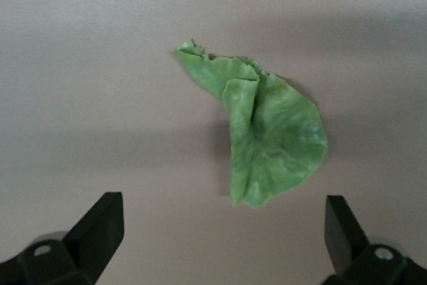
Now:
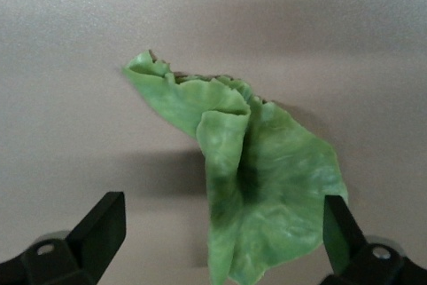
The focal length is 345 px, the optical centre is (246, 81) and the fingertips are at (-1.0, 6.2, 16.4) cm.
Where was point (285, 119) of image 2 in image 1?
[282, 85]
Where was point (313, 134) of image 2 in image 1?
[301, 95]
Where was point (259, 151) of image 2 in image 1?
[264, 106]
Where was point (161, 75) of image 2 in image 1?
[199, 55]
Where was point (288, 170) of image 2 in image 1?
[285, 122]
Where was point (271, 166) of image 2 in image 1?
[273, 117]
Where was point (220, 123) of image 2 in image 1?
[239, 86]
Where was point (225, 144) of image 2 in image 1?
[242, 99]
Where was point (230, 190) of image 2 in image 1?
[245, 132]
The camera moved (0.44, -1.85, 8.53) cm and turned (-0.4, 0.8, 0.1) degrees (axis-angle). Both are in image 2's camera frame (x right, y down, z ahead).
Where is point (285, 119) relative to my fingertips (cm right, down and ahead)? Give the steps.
Match in image 1: (282, 85)
Lens distortion: small
Corrected for the turn = (282, 85) rotated by (0.4, -0.8, -0.1) degrees = (277, 83)
Disparity in y = 83 - 119 = -36 px
Pixels from centre = 83 - 81 = 2 px
Depth = (focal length × move down - pixels from centre × move ahead) / disparity = (345 × (-1.85) - 2 × 8.53) / (-36) = (-638.25 - 17.06) / (-36) = -655.31 / (-36) = 18.2 cm
Right of the camera = (x - centre x) × depth / focal length = (285 - 246) × 18.2 / 345 = 2.1 cm
Down from the camera = (y - centre y) × depth / focal length = (119 - 81) × 18.2 / 345 = 2.0 cm
Offset = (right, down, depth) - fingertips = (2.1, 2.0, 18.2) - (-1.0, 6.2, 16.4) = (3.1, -4.2, 1.8) cm
If I closed now, would that point be between the fingertips? no
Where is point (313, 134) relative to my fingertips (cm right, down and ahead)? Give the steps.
Match in image 1: (301, 95)
Lens distortion: small
Corrected for the turn = (301, 95) rotated by (0.4, -0.8, -0.1) degrees = (296, 92)
Disparity in y = 92 - 134 = -42 px
Pixels from centre = 92 - 81 = 11 px
Depth = (focal length × move down - pixels from centre × move ahead) / disparity = (345 × (-1.85) - 11 × 8.53) / (-42) = (-638.25 - 93.83) / (-42) = -732.08 / (-42) = 17.4 cm
Right of the camera = (x - centre x) × depth / focal length = (313 - 246) × 17.4 / 345 = 3.4 cm
Down from the camera = (y - centre y) × depth / focal length = (134 - 81) × 17.4 / 345 = 2.7 cm
Offset = (right, down, depth) - fingertips = (3.4, 2.7, 17.4) - (-1.0, 6.2, 16.4) = (4.4, -3.5, 1.0) cm
If I closed now, would that point be between the fingertips? no
